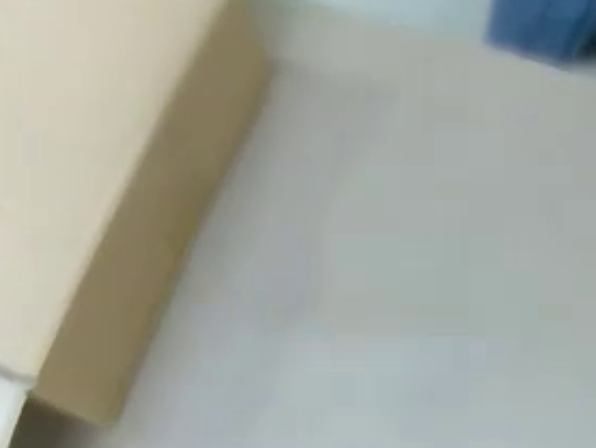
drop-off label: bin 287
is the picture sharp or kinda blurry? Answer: it's pretty blurry, with soft edges all over.
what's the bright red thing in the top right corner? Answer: it's blue, not red
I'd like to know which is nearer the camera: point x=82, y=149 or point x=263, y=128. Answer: Point x=82, y=149
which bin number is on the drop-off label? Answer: the label says bin 287.
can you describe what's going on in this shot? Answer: a tan and cream boxy object with a long straight edge runs down the left side, next to a plain pale grey surface. part of something blue pokes into the top right corner, and most of the rest is empty.
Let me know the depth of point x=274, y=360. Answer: 434 millimetres
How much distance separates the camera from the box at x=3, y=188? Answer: 359 millimetres
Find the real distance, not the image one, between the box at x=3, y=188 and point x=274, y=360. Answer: 177 millimetres
